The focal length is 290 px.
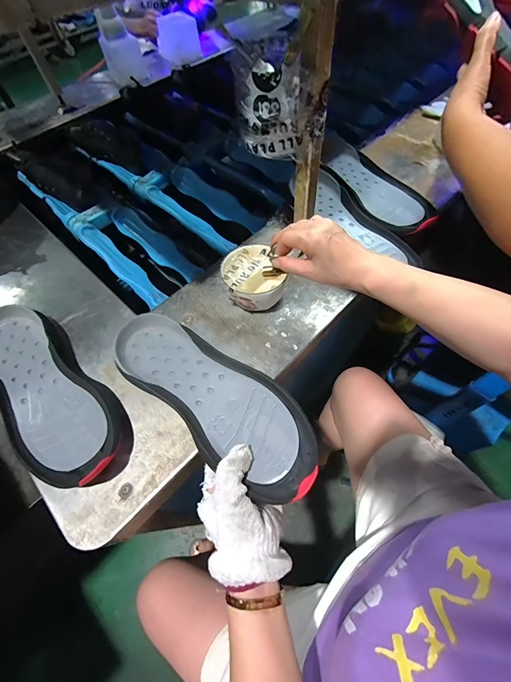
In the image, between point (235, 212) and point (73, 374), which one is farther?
point (235, 212)

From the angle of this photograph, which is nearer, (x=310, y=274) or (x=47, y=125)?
(x=310, y=274)

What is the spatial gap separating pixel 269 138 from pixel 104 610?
1223 mm

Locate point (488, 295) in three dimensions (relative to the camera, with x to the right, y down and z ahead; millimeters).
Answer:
(245, -48, 310)

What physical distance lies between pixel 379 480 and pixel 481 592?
0.25 metres

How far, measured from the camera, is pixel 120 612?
0.83 metres

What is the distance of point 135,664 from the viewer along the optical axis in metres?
0.78

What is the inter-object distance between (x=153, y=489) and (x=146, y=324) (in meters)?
0.22

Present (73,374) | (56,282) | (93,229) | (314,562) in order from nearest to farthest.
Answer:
(73,374), (56,282), (93,229), (314,562)

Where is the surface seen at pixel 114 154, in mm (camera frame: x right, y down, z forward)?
(-401, -531, 837)

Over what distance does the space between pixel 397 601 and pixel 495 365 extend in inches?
9.68

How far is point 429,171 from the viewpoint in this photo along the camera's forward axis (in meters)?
0.64

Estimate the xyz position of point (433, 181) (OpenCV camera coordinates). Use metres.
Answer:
(0.372, -0.333, 0.613)

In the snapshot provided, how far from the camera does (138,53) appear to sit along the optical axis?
1.04 m

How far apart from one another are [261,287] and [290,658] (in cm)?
43.1

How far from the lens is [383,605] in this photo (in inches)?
9.63

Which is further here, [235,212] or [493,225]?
[235,212]

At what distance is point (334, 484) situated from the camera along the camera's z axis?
945 millimetres

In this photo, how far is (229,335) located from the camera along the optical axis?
1.532ft

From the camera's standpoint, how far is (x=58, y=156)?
793mm

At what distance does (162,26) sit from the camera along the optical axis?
3.578 feet

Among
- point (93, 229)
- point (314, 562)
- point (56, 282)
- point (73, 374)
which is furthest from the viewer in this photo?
point (314, 562)

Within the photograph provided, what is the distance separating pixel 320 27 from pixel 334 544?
110.1 cm
